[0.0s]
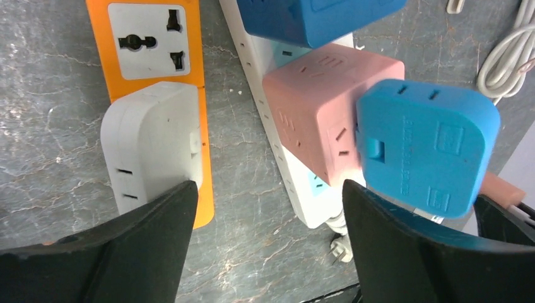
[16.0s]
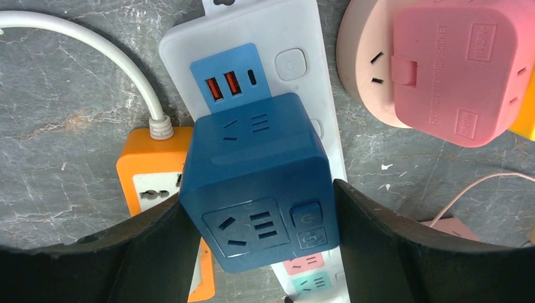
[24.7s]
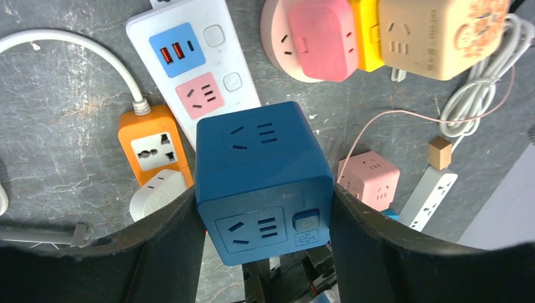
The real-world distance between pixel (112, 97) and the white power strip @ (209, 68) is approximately 9.2 centimeters.
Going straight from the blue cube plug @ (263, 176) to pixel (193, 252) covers 4.2 centimeters.
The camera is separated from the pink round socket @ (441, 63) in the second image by 12.1 centimeters.
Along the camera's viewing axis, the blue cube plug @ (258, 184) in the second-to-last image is 10.5 centimeters out.
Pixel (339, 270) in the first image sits 42.3 centimeters from the camera.
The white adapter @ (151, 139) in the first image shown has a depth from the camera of 11.1 centimeters.
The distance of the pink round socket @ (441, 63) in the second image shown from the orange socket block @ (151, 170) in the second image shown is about 16.0 centimeters.
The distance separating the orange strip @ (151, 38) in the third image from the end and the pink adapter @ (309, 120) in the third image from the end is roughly 8.8 centimeters.
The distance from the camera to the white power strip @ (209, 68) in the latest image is 23.3 centimeters.
